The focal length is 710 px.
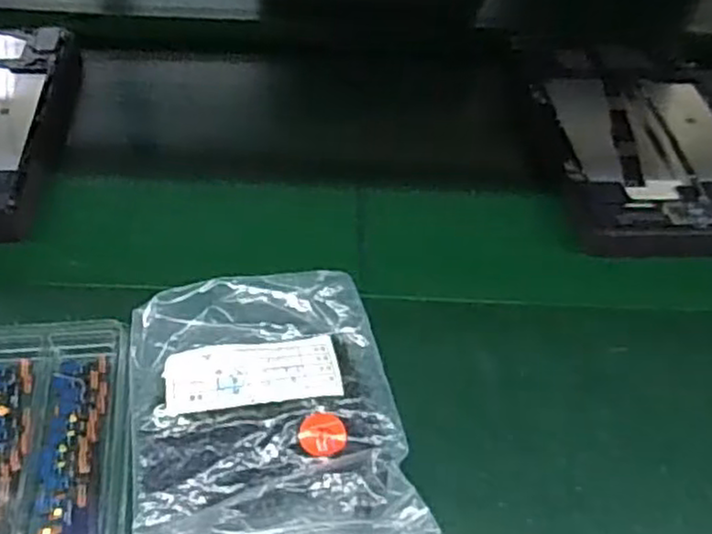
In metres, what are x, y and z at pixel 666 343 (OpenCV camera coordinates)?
(0.190, 0.047, 0.468)

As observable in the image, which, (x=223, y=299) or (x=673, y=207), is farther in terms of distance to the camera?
(x=673, y=207)

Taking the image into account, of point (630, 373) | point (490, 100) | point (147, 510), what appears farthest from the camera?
point (490, 100)

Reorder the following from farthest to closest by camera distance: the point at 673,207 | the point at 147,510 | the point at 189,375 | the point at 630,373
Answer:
the point at 673,207 > the point at 630,373 > the point at 189,375 > the point at 147,510

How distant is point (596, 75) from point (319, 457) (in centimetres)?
43.3

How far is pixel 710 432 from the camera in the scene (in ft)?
1.42

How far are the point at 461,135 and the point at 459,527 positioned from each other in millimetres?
569

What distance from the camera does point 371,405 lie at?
40.0 centimetres

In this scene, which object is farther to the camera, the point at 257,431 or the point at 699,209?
the point at 699,209

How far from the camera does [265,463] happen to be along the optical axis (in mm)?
374

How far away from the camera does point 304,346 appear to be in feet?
1.35

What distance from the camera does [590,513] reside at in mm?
390

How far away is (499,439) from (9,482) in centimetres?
26.6

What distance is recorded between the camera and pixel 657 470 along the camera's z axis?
410 millimetres

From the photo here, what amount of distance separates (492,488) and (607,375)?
11.0 cm

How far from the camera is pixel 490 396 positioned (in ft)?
1.40

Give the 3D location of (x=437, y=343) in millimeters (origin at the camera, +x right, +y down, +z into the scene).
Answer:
(47, 47, 442)

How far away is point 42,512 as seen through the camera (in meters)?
0.34

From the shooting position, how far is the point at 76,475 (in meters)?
0.36

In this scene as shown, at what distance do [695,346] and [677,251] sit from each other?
7.2cm

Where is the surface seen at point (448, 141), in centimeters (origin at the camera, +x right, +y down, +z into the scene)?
(10.6, -15.1, 86.6)

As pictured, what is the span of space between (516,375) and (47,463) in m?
0.27

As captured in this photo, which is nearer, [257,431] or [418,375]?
[257,431]
